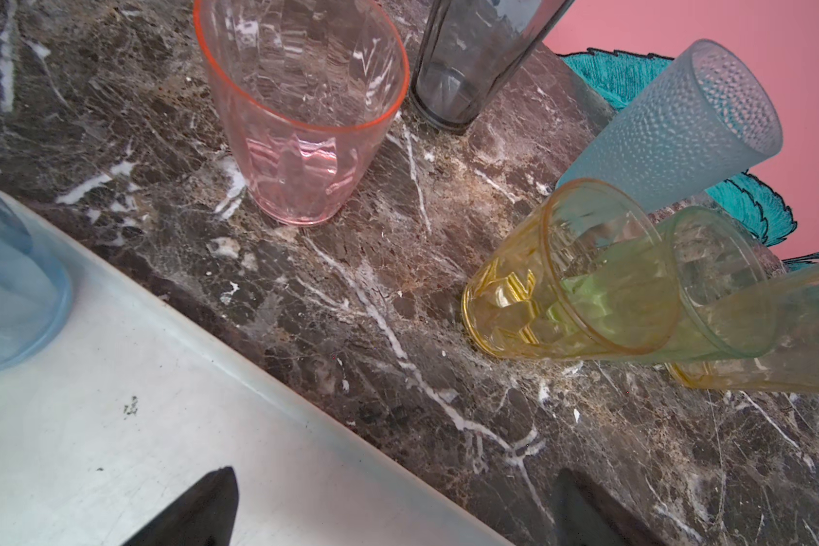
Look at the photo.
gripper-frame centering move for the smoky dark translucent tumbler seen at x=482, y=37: right by 2 in, up by 5 in
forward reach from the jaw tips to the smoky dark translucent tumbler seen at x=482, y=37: 8 in
